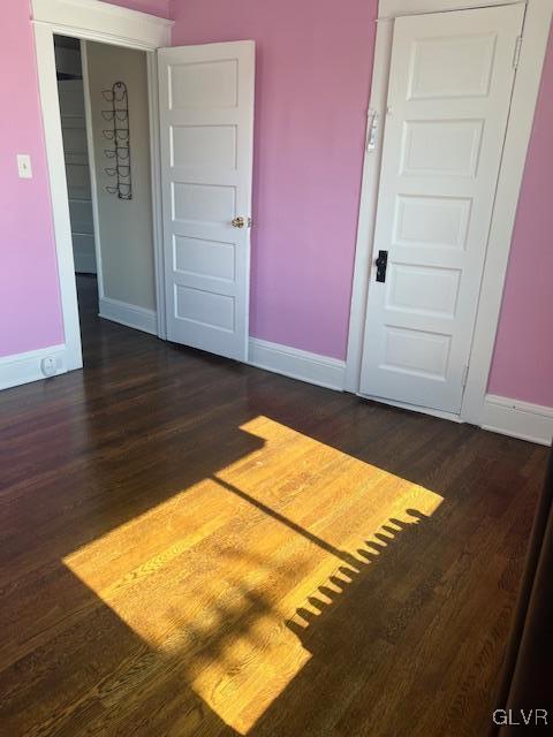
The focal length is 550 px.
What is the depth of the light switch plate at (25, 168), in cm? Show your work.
Edges: (23, 154), (25, 179)
Physical span: about 15.6 cm
Span in pixels = sqrt((25 - 23)^2 + (179 - 154)^2) = 25 px
Depth = focal length * physical span / span in pixels = 550 * 15.6 / 25 = 343.2 cm
